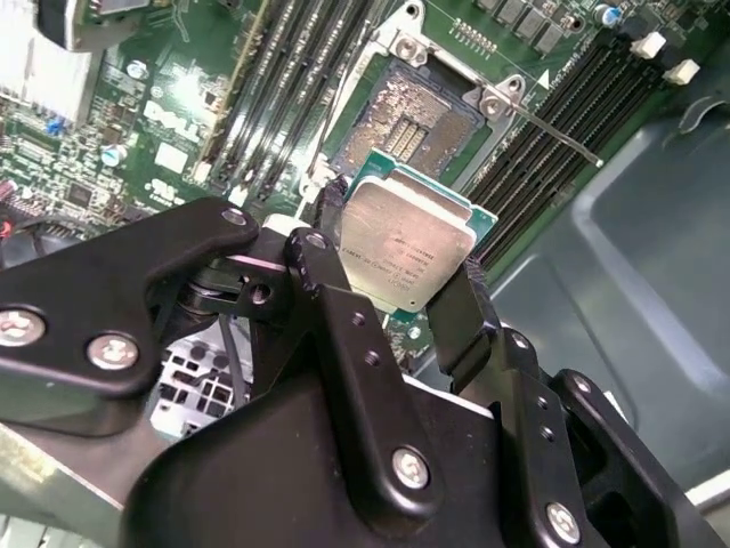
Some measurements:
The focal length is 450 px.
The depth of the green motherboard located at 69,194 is 237mm.
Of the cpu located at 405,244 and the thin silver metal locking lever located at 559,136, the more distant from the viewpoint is the thin silver metal locking lever.
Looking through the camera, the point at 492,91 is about 200mm away.
